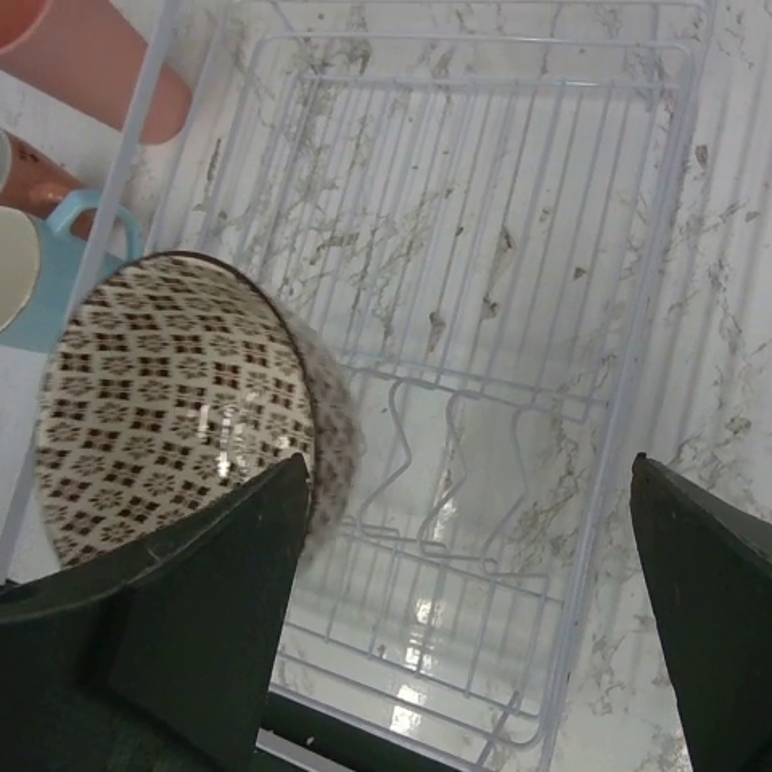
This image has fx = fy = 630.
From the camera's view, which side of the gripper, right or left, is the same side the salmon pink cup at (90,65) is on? left
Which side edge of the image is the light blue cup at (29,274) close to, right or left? left
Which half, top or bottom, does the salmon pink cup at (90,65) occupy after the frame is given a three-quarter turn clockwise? bottom
